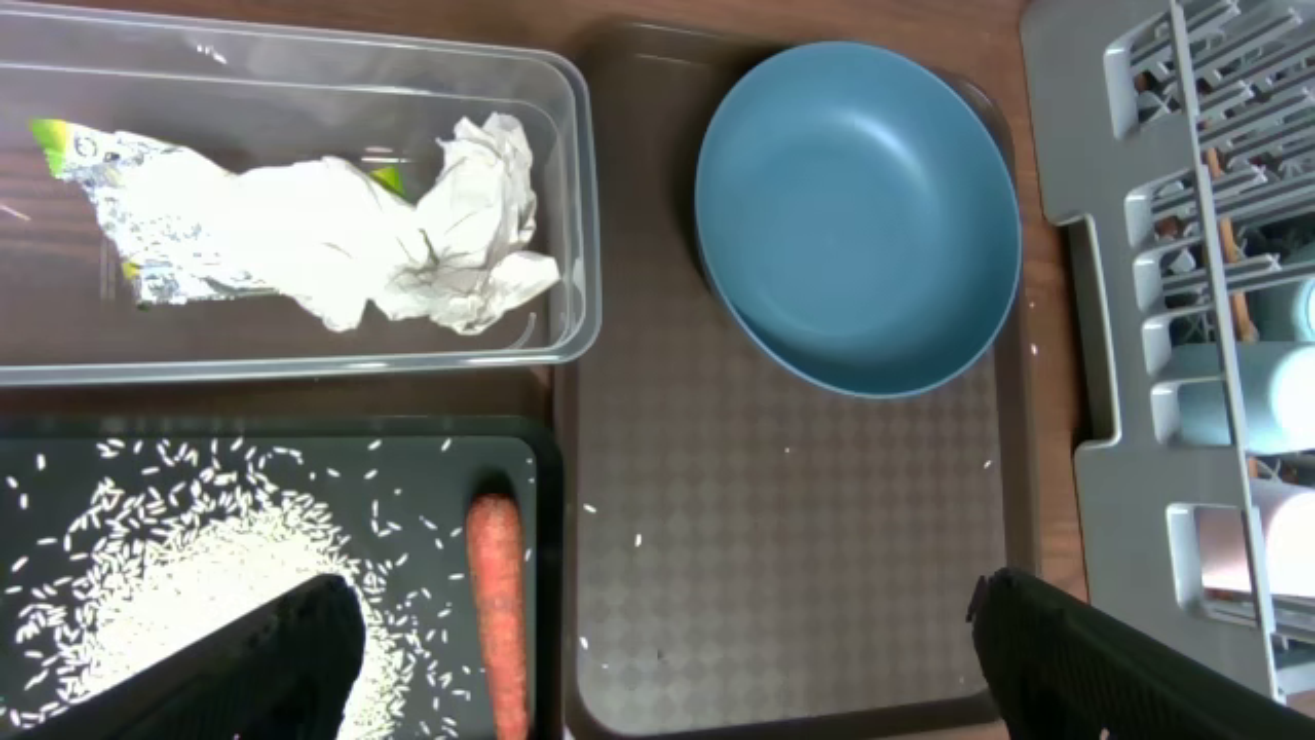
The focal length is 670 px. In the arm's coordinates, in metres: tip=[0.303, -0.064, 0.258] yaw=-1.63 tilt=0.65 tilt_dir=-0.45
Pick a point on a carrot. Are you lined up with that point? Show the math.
Carrot: at (490, 521)
Going straight down, the gripper lands at: (516, 503)
Offset right in the picture ≈ -0.015 m
Offset up in the picture ≈ -0.007 m
Picture right, in the arm's axes = (cos(yaw), sin(yaw)) = (cos(-1.63), sin(-1.63)) = (-0.059, -0.998)
Picture up, in the arm's axes = (-sin(yaw), cos(yaw)) = (0.998, -0.059)
Move = offset right × picture right + offset up × picture up = -0.015 × (-0.059, -0.998) + (-0.007) × (0.998, -0.059) = (-0.006, 0.015) m
New position = tip + move = (0.303, -0.064) + (-0.006, 0.015) = (0.297, -0.049) m
Distance to move = √((-0.006)² + 0.015²) = 0.016 m
Lined up (within 0.02 m)? 0.016 < 0.02, so yes
